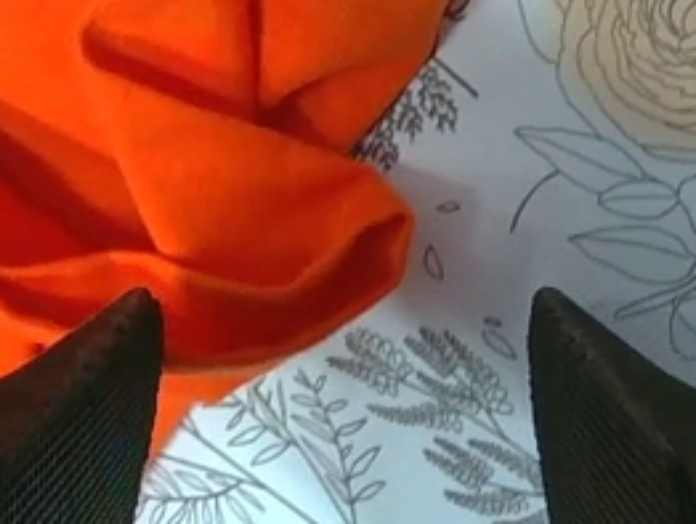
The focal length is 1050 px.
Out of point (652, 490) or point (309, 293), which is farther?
point (309, 293)

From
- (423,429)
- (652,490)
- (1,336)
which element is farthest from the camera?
(1,336)

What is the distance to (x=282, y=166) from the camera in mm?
152

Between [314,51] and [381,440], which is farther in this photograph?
[381,440]

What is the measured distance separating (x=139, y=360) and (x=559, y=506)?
0.178 feet

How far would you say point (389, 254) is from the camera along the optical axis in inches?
6.28

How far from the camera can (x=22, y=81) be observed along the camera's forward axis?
0.176 m

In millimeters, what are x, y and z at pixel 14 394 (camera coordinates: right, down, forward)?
(-33, 13, 104)

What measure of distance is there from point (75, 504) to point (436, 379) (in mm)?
78

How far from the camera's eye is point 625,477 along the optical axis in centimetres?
9.6

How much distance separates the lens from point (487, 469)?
0.556 feet

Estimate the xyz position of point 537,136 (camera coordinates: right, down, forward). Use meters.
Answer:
(0.028, -0.018, 0.151)

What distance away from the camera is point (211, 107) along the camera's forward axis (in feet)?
0.506

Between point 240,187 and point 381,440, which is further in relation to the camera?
point 381,440

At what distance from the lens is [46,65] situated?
0.566 feet

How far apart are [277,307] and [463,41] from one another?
48 millimetres

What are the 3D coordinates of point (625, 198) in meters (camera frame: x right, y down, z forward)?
(0.039, -0.009, 0.145)

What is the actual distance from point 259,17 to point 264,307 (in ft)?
0.139

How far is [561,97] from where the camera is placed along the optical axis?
0.147m

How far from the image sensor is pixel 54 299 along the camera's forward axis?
172 millimetres

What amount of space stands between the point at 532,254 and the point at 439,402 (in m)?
0.031

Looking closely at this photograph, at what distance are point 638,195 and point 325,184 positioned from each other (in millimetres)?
45

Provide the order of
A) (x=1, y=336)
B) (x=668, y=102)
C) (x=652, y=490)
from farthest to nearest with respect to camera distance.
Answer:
(x=1, y=336), (x=668, y=102), (x=652, y=490)
